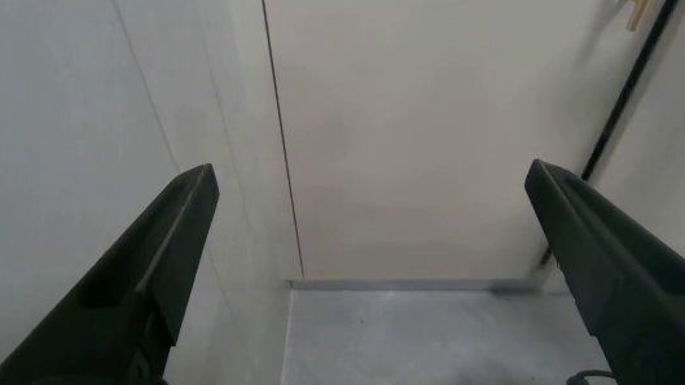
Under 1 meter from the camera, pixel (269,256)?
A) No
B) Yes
B
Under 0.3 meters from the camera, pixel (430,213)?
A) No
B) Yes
A
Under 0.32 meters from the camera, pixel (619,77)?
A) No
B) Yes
A
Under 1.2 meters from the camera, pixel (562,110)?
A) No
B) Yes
B
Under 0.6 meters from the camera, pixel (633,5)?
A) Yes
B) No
A
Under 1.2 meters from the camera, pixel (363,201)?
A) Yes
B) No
A
